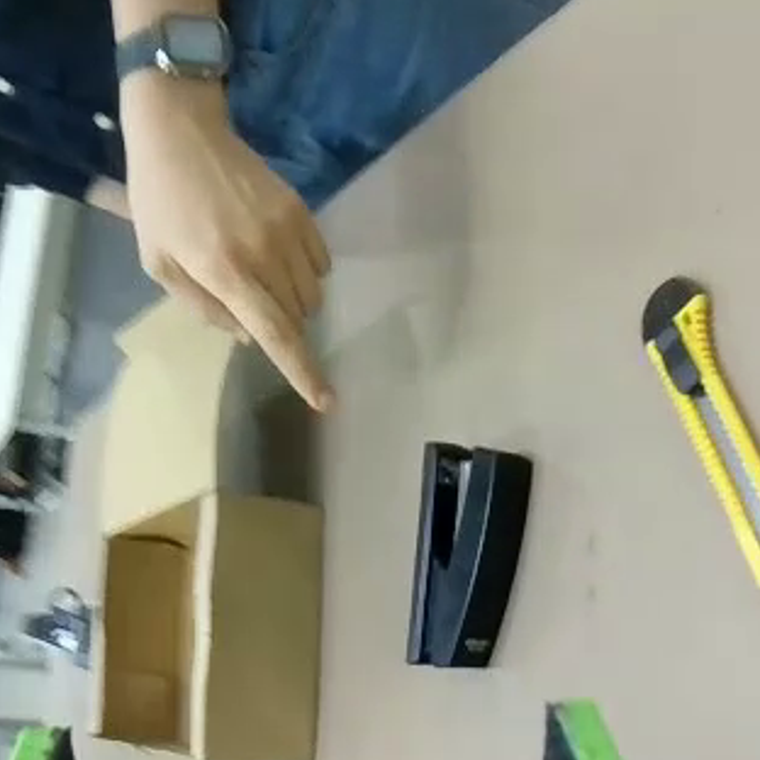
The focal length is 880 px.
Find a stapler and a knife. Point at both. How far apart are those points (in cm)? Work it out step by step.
Stapler: pixel (468, 554), depth ~ 42.6 cm
Knife: pixel (729, 439), depth ~ 32.6 cm
Gap in the image plane ~ 10.3 cm
Depth gap = 42.6 - 32.6 = 10.0 cm
Distance = sqrt(gap in the image plane**2 + depth gap**2) = sqrt(10.3**2 + 10.0**2) = 14.4 cm
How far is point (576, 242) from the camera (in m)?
0.425
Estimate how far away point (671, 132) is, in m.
0.373
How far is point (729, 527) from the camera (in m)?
0.326
